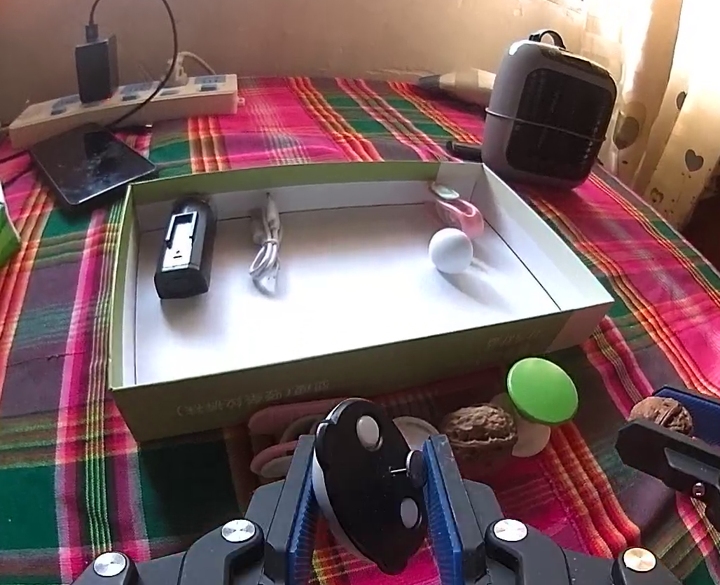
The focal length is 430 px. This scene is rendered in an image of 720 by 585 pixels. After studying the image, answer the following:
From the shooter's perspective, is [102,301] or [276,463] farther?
[102,301]

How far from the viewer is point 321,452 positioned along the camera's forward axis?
9.3cm

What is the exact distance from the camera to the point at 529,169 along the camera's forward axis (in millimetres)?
357

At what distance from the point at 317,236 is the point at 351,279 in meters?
0.041

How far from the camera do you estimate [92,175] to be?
274mm

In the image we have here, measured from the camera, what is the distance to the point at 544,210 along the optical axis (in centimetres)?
34.5

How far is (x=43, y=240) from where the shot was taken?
0.228m

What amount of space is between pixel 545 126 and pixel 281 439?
325mm

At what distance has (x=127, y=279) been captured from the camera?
18.8 cm

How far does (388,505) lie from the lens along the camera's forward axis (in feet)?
0.321

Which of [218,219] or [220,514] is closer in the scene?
[220,514]

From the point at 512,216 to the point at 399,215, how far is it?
77mm

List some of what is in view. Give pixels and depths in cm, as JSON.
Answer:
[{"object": "black disc", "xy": [372, 486], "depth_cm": 9.7}]

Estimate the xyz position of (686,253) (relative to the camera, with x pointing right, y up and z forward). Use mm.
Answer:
(342, 51, 361)

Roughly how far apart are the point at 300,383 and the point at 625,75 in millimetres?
577

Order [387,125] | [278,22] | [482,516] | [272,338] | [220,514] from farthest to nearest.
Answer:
[278,22] → [387,125] → [272,338] → [220,514] → [482,516]

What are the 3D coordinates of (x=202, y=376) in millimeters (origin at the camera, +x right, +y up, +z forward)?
(-53, -27, 135)

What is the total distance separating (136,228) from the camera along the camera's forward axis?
0.227 metres
